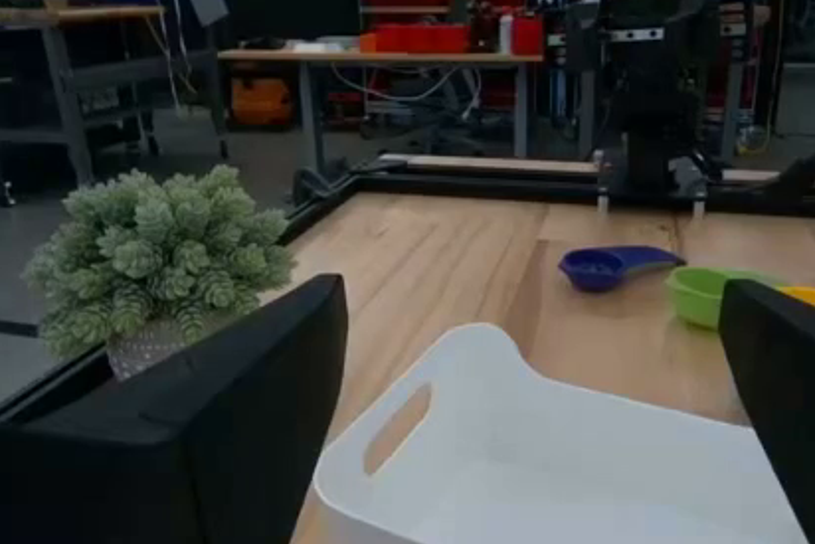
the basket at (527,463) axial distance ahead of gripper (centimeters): 17.5
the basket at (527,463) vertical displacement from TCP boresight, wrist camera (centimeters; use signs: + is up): -19.0
